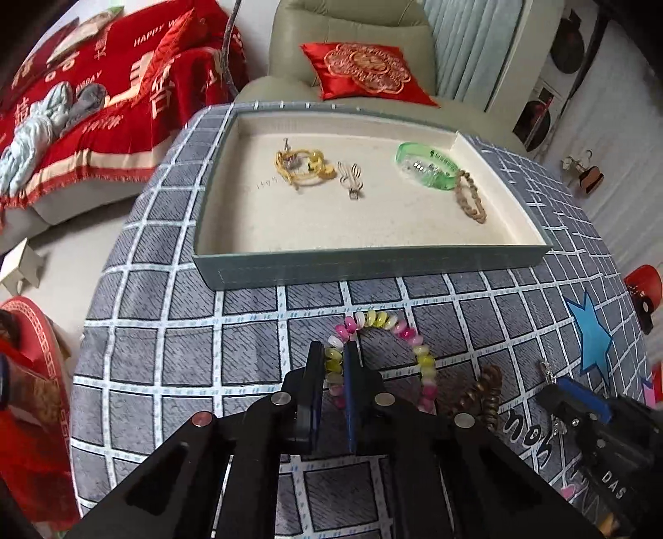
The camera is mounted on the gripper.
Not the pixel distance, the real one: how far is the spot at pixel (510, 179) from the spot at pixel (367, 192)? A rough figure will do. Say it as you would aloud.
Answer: Twenty-seven centimetres
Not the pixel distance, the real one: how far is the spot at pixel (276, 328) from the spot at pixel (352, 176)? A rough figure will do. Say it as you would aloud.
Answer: Sixteen centimetres
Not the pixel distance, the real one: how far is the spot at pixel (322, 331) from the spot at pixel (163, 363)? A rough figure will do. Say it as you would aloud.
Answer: Ten centimetres
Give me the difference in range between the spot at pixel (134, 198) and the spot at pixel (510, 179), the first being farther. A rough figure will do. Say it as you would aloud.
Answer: Fifty-seven centimetres
